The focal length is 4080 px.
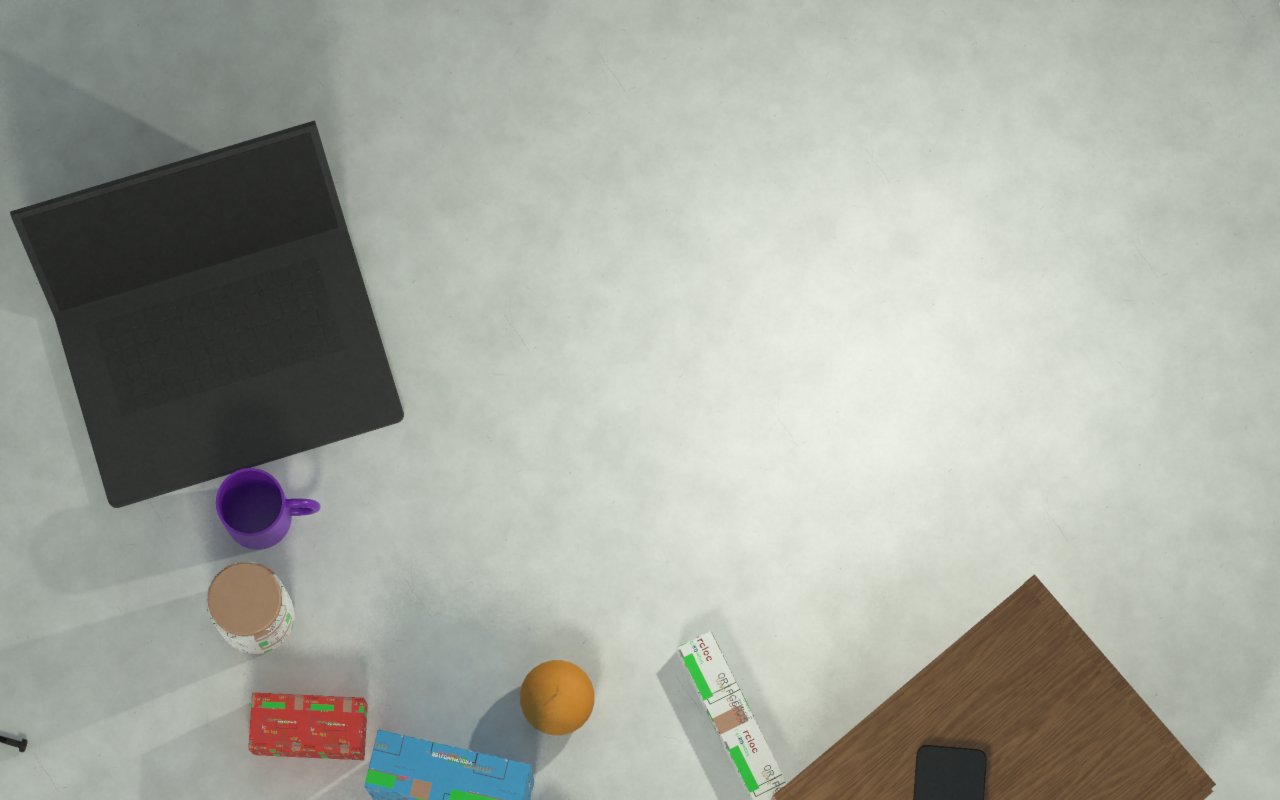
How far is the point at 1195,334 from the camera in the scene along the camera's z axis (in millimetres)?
4695

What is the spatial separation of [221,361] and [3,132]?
1.232 feet

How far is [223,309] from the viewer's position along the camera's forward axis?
4.679m

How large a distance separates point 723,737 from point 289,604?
1.664 feet

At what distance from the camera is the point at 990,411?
15.345 feet

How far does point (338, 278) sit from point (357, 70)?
0.251m

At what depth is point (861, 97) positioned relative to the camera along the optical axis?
15.560ft

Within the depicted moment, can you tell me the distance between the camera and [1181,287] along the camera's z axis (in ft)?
15.435

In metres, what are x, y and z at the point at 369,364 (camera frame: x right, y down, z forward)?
(-0.309, -0.041, 4.670)

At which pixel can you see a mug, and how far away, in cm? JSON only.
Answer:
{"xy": [258, 508], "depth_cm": 464.7}

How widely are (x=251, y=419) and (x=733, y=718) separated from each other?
2.124ft

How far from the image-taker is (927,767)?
13.242ft

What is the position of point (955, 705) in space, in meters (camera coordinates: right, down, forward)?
(0.313, 0.303, 4.056)

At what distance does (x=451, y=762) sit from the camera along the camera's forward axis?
14.393ft

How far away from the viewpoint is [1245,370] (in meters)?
4.688
